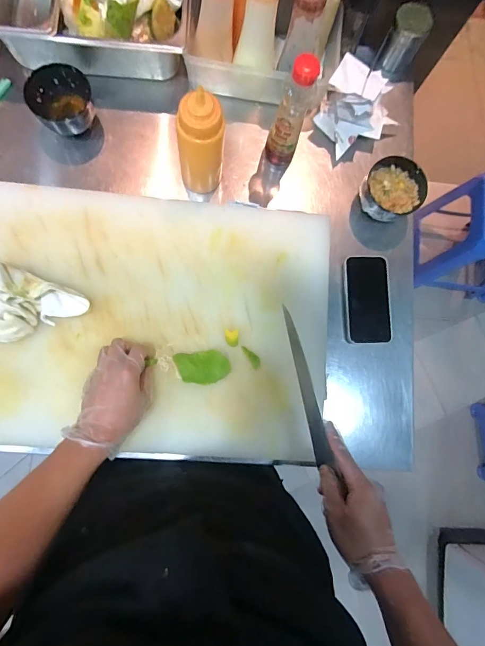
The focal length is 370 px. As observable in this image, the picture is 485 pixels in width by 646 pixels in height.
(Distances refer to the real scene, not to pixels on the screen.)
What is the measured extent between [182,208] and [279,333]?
0.824ft

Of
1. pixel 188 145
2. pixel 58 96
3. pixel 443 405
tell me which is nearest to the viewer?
pixel 188 145

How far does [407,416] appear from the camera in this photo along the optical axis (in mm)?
599

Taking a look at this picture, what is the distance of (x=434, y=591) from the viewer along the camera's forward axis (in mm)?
1241

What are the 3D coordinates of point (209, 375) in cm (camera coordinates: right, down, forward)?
(-4.9, 7.9, 55.5)

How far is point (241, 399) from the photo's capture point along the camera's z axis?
55.6cm

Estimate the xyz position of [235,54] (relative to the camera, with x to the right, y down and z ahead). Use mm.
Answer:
(-11, -427, 586)

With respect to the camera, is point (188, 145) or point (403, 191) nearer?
point (188, 145)

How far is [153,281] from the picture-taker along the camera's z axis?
57.5 centimetres

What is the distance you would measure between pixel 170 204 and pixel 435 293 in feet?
3.979

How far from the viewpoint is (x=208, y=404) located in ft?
1.805

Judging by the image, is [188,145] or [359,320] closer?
[188,145]

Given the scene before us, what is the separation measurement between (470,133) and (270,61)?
1613 millimetres

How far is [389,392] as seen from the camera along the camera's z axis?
0.605m

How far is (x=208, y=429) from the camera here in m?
0.543

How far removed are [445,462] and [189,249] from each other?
138.7 cm

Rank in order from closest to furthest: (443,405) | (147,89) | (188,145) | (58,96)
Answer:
(188,145) < (58,96) < (147,89) < (443,405)

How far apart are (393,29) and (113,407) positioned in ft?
2.432

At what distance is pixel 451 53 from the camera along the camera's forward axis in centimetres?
170.8

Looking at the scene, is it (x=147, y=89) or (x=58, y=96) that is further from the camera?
(x=147, y=89)

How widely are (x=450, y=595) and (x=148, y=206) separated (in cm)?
138.0

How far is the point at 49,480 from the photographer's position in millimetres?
399

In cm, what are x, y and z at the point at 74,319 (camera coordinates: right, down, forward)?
(-25.4, -0.5, 55.9)
